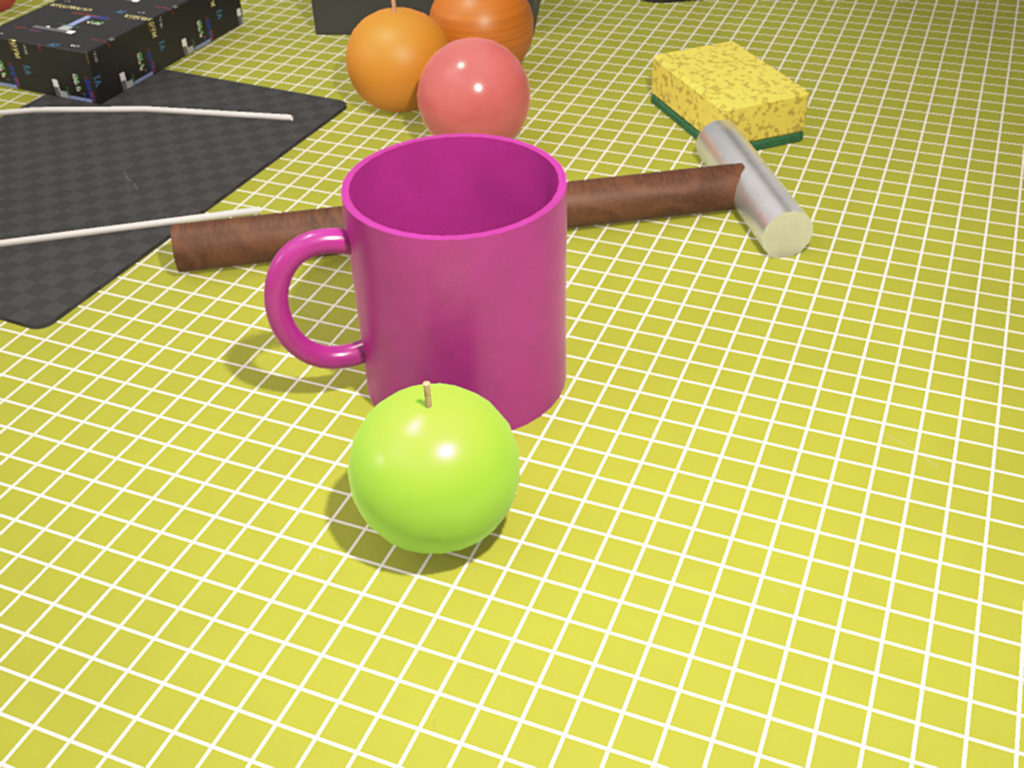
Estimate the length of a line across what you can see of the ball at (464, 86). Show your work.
Actual size ≈ 6.3 cm
Opposite edges: (419, 85), (529, 89)
Size in the image = sqrt((529 - 419)^2 + (89 - 85)^2) = 110 px
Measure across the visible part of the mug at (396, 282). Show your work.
Actual size ≈ 11.9 cm
Opposite edges: (265, 282), (566, 282)
Size in the image = 566 - 265 = 301 px
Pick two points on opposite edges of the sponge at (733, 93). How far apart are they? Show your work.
Actual size ≈ 10.1 cm
Opposite edges: (652, 79), (806, 107)
Size in the image = sqrt((806 - 652)^2 + (107 - 79)^2) = 157 px
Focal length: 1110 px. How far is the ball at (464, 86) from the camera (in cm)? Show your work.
Depth = focal length * actual size / size in the image = 1110 * 6.3 / 110 = 63.6 cm
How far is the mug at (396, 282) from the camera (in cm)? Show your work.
Depth = focal length * actual size / size in the image = 1110 * 11.9 / 301 = 43.9 cm
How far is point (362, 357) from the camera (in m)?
0.467
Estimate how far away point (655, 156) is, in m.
0.659
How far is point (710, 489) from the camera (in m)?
0.432
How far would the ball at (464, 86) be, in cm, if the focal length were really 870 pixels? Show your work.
Depth = focal length * actual size / size in the image = 870 * 6.3 / 110 = 49.8 cm
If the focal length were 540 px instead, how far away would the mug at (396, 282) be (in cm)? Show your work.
Depth = focal length * actual size / size in the image = 540 * 11.9 / 301 = 21.3 cm
